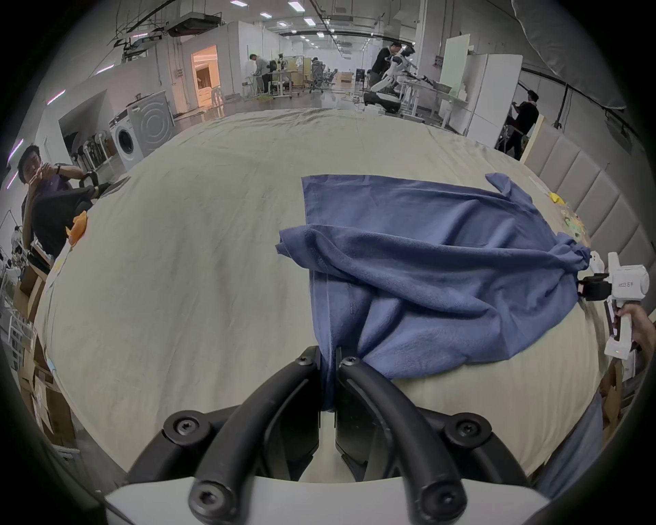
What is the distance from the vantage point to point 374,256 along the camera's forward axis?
0.18 metres

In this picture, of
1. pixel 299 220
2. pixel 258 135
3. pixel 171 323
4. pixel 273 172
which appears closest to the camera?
pixel 171 323

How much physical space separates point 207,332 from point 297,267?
0.11m

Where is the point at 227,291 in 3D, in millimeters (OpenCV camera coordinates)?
(-100, 28, 177)

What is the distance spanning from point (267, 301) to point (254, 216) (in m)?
0.13

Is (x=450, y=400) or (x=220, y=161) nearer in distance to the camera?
(x=450, y=400)

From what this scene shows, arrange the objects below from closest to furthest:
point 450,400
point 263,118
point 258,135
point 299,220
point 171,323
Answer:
1. point 450,400
2. point 171,323
3. point 299,220
4. point 258,135
5. point 263,118

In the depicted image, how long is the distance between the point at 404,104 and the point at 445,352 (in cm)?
480.5

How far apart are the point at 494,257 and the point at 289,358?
0.783ft

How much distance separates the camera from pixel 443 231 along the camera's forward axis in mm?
214

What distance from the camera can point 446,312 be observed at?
0.504 feet

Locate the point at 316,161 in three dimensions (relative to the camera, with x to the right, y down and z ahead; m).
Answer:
(-0.022, -0.195, 0.340)

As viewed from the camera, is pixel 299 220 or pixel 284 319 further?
pixel 299 220

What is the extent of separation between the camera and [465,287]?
0.539 ft

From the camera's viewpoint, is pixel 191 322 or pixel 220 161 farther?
pixel 220 161

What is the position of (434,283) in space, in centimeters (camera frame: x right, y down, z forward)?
(10.1, 2.0, 16.7)

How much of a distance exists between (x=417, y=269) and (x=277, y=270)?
138mm

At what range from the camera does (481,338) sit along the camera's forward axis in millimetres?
133

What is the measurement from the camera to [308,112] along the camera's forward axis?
62.6 cm

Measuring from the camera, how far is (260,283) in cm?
18.4

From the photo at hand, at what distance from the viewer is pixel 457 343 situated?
0.13m

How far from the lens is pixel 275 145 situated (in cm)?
39.6

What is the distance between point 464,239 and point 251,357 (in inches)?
10.82
